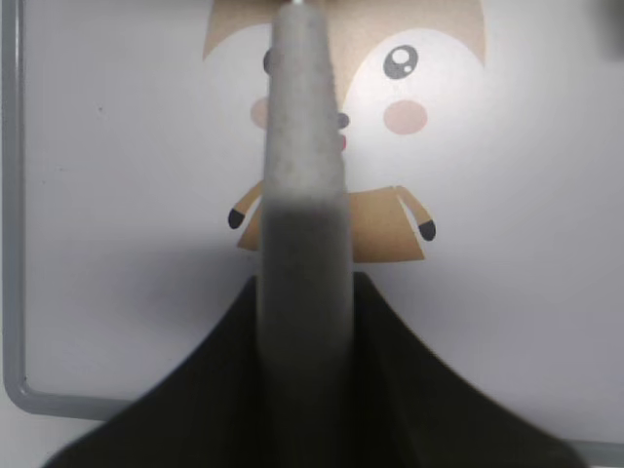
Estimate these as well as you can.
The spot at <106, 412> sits 17.1 centimetres from the camera.
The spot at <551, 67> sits 14.3 centimetres from the camera.
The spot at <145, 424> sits 6.4 centimetres from the camera.
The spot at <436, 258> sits 15.3 centimetres from the camera.
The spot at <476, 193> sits 14.9 centimetres from the camera.
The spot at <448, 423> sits 6.4 centimetres from the camera.
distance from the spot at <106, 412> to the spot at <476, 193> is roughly 14.7 centimetres
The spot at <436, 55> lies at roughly 14.6 centimetres from the camera.
